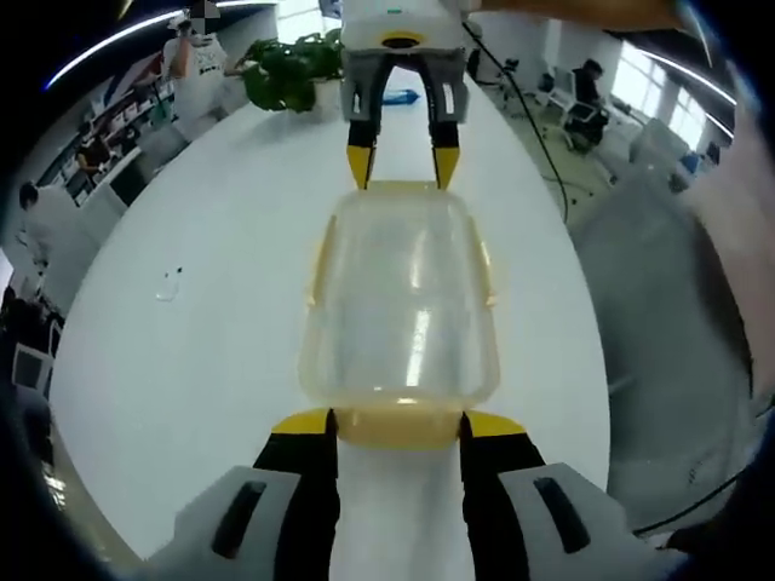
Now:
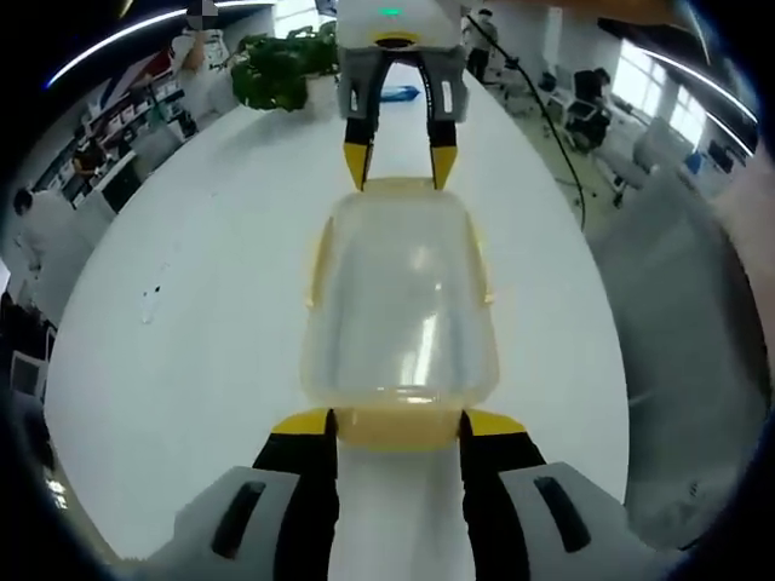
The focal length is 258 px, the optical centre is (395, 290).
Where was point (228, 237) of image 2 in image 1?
[247, 226]
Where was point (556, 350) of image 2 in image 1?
[534, 320]
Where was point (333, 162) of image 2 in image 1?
[341, 162]
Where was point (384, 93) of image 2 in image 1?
[386, 96]
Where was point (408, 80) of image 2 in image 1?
[409, 84]
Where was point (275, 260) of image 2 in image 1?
[292, 245]
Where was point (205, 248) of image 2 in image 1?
[225, 235]
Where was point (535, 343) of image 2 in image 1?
[516, 313]
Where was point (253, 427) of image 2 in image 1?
[272, 384]
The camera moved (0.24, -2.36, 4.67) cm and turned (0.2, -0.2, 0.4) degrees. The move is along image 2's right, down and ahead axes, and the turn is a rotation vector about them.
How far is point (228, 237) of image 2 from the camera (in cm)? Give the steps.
Same point in image 1: (247, 226)
Lens distortion: too large to triangulate
Estimated depth ≈ 29.2 cm
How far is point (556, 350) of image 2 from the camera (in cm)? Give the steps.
Same point in image 1: (534, 320)
Lens distortion: too large to triangulate
Estimated depth ≈ 20.1 cm
